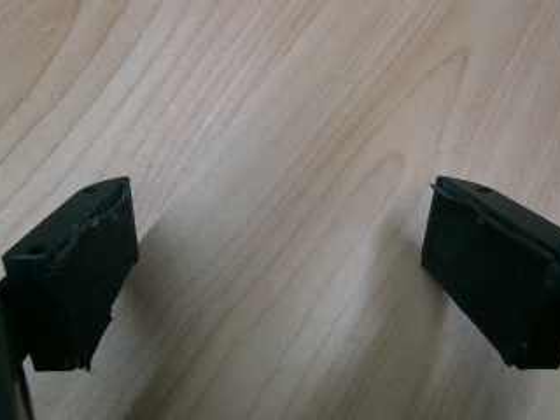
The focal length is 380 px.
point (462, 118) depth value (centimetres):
12.1
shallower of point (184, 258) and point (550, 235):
point (550, 235)
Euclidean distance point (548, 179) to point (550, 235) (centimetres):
5.7
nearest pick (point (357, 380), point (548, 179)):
point (357, 380)
